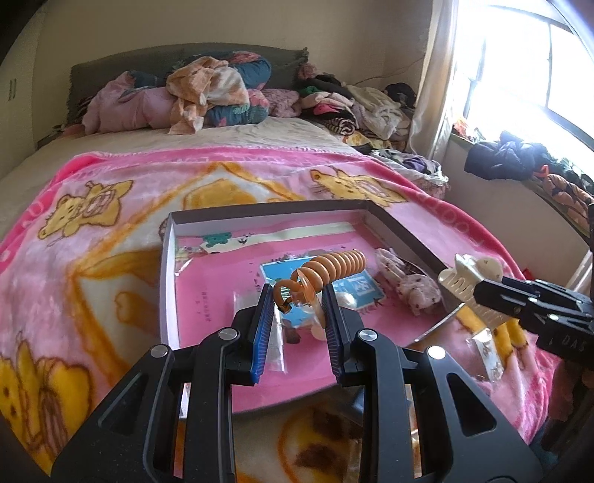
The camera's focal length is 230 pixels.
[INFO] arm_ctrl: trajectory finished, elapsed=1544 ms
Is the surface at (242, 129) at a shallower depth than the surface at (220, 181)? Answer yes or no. no
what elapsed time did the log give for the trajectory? The log gives 1544 ms elapsed.
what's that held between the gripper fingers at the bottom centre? It's an orange-brown spiral coil, like a coiled hair tie or cord.
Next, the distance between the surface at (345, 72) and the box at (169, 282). Close to 2.449 m.
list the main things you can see bed, patterned blanket, shallow box, orange coil, scrunchies, clothes piles, window, grippers
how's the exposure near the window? blown out, very bright
